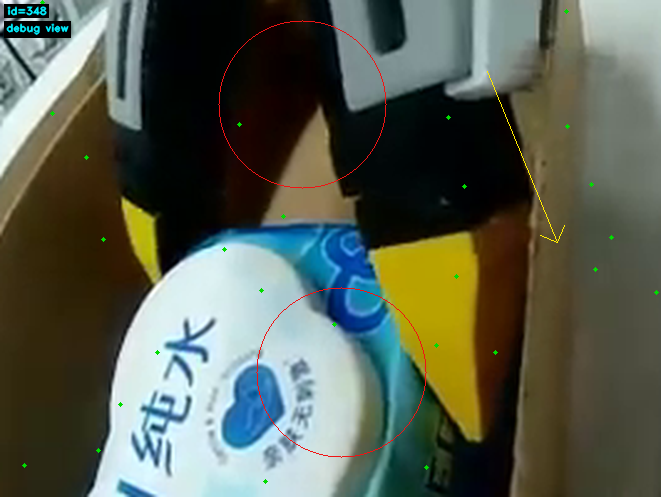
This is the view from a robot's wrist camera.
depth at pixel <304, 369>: 9.2 centimeters
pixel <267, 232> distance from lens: 13.4 centimeters
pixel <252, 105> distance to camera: 23.7 centimeters
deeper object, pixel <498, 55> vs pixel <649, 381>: pixel <649, 381>
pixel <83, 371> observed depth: 15.7 centimeters
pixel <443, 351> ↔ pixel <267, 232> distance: 6.4 centimeters
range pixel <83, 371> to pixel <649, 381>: 17.2 centimeters
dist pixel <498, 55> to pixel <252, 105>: 18.7 centimeters
